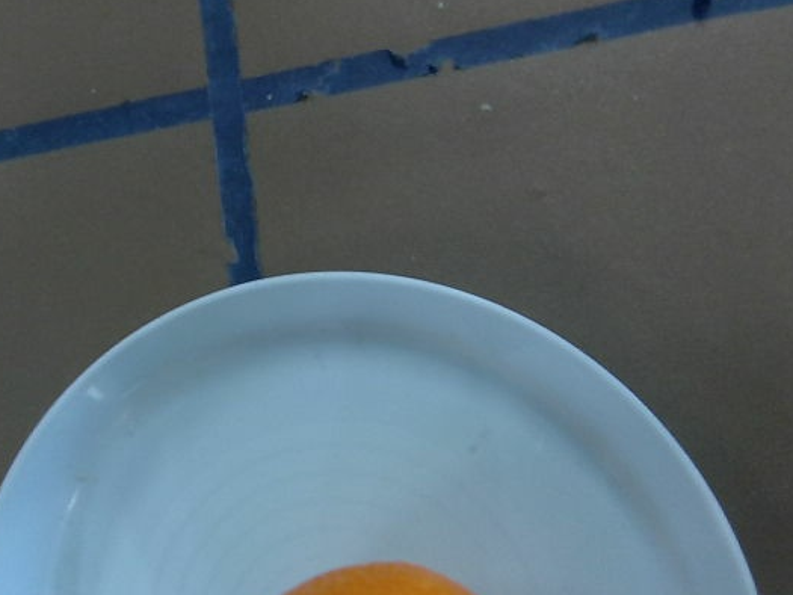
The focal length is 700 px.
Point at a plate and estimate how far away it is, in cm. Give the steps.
Pixel: (302, 425)
Opposite edges: (2, 487), (706, 487)
Size in the image = 706 - 2 = 704 px
Physical size ~ 16.6 cm
Depth = focal length * physical size / size in the image = 700 * 16.6 / 704 = 16.5 cm
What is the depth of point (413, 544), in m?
0.174
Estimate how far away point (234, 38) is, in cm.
20.0
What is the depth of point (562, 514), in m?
0.168
